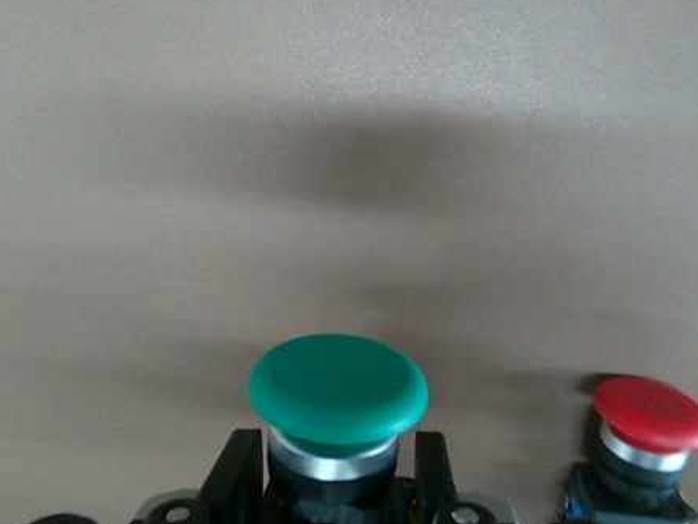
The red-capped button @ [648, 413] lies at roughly 203 millimetres from the camera.
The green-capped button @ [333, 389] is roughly 38 millimetres across.
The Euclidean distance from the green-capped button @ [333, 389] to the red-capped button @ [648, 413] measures 126 millimetres.
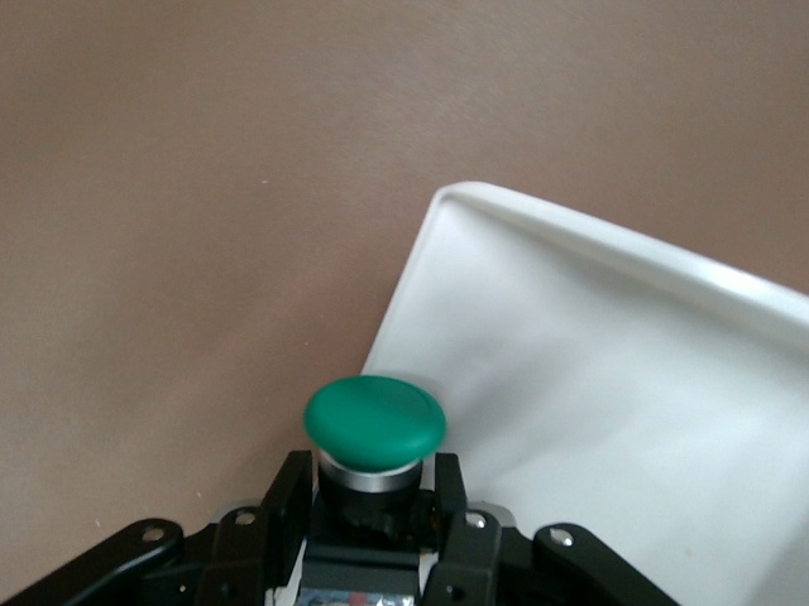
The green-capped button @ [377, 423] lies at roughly 126 millimetres from the camera.
